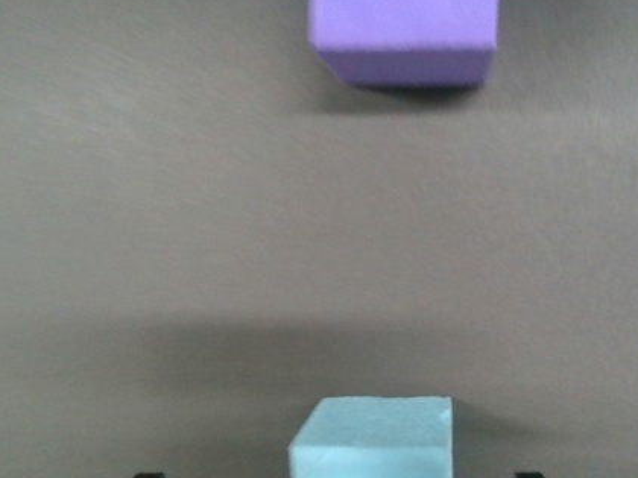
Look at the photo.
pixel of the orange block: Not visible
